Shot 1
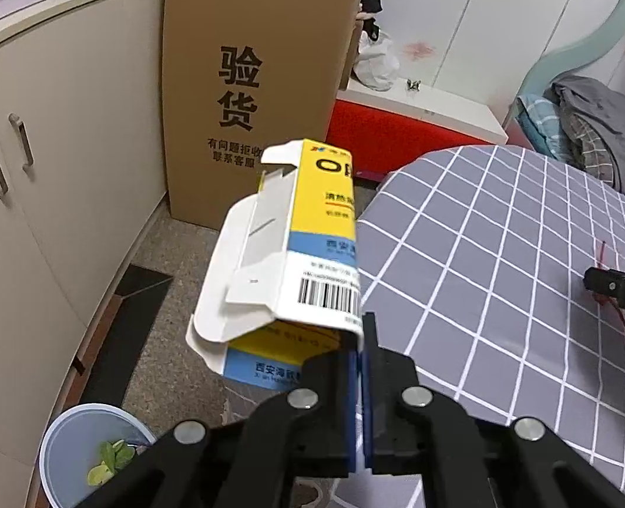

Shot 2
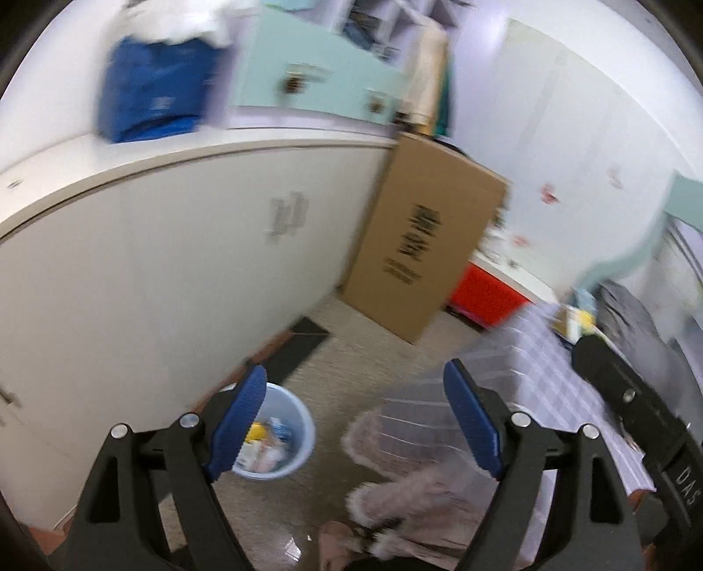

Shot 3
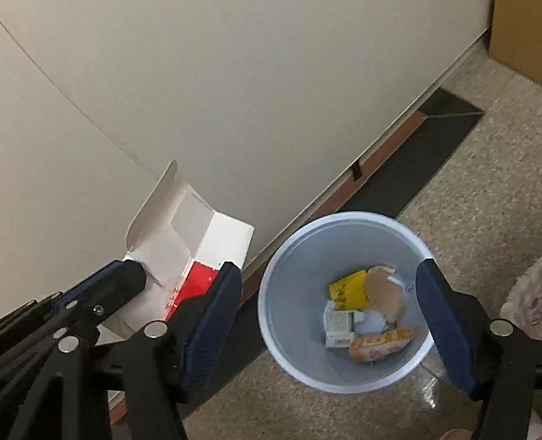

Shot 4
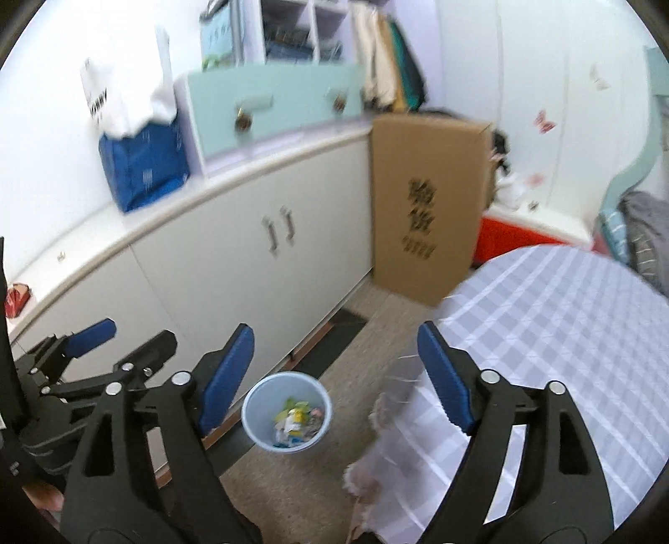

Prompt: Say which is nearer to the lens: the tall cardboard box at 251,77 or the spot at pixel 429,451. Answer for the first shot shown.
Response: spot at pixel 429,451

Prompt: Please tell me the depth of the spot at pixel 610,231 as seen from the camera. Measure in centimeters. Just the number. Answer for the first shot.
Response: 29.5

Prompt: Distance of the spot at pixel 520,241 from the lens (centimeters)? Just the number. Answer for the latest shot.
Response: 105.3

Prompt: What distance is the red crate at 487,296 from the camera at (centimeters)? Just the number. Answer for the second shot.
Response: 131.4

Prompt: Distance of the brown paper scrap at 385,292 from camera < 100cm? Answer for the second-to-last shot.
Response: Yep.

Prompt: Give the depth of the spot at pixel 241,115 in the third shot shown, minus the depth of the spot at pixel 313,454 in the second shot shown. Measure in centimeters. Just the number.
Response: -32.3

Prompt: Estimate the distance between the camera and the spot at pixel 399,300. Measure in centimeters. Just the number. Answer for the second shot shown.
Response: 116.4

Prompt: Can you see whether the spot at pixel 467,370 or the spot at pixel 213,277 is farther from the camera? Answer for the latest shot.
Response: spot at pixel 213,277

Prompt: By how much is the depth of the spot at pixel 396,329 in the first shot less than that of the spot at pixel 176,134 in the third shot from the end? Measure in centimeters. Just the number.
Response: 17.8

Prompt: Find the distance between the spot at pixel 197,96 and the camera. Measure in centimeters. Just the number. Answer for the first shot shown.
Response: 80.9

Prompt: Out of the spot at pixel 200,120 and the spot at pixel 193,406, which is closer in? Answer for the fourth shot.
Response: spot at pixel 193,406

